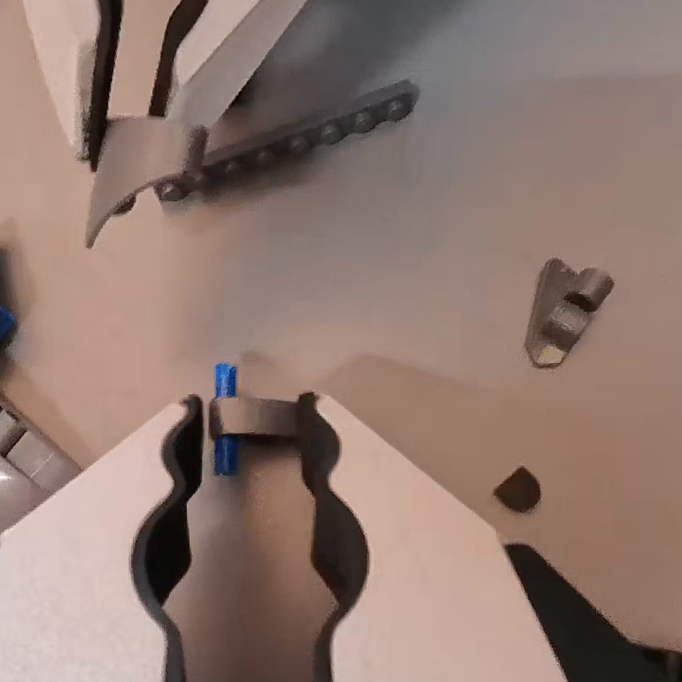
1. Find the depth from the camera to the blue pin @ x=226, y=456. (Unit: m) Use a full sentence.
From the viewpoint of this photo, the blue pin @ x=226, y=456 is 0.152 m away.
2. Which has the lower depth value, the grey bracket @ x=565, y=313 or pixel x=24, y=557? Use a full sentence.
Of pixel x=24, y=557 and the grey bracket @ x=565, y=313, the one nearer the lens is pixel x=24, y=557.
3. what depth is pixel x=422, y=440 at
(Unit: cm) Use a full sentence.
The distance from the camera to pixel x=422, y=440 is 16.1 cm.
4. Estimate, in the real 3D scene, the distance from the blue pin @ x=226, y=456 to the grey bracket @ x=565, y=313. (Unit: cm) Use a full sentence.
Measured in 3D, the distance from the blue pin @ x=226, y=456 to the grey bracket @ x=565, y=313 is 7.9 cm.
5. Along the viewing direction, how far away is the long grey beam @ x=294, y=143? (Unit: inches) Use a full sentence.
The z-distance from the camera to the long grey beam @ x=294, y=143 is 7.1 in.
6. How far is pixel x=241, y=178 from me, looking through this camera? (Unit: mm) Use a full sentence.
Pixel x=241, y=178 lies at roughly 183 mm from the camera.
